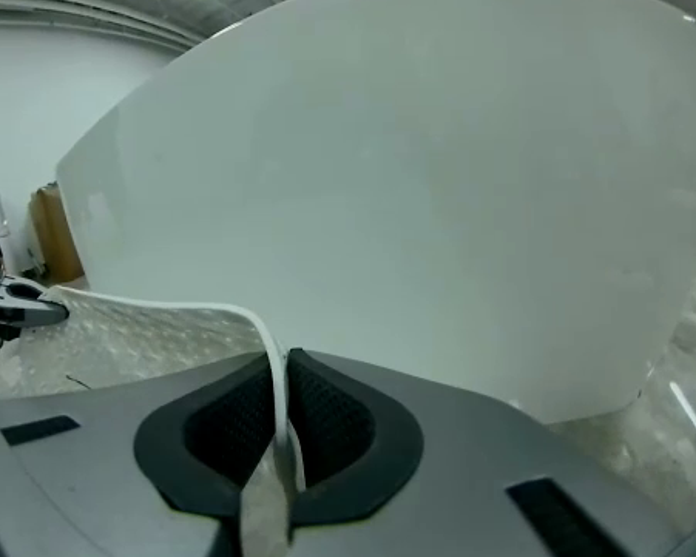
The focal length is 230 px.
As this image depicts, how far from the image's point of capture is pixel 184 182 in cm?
23.6

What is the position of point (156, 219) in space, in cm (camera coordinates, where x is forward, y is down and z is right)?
(27.7, -8.2, -29.4)

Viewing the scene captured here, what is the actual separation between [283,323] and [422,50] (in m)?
0.33

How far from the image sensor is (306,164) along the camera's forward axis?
0.20m

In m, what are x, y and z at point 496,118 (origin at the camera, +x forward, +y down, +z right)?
(0.152, -0.120, 0.127)

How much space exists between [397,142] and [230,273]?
0.25 meters

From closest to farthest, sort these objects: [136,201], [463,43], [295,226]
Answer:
[463,43] → [295,226] → [136,201]

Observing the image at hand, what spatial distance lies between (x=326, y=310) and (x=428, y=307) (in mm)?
110

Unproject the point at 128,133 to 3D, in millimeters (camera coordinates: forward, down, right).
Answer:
(212, -215, -332)

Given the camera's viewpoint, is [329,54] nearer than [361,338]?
Yes

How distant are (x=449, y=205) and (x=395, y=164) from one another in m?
0.06

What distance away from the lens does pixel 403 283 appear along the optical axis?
0.24 meters

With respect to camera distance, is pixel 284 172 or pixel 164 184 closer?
pixel 284 172

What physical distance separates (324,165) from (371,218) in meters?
0.07

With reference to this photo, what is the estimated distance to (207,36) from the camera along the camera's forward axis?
5.555 ft

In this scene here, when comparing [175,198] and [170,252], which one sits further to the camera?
[170,252]

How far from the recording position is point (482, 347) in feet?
0.82

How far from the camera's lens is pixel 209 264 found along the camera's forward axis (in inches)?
11.28

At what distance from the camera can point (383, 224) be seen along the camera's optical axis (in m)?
0.21

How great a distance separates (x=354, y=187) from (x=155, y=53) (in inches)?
144.34

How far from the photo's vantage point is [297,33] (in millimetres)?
137

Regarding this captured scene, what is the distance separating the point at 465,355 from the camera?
259mm

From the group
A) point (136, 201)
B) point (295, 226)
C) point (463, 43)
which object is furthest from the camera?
point (136, 201)
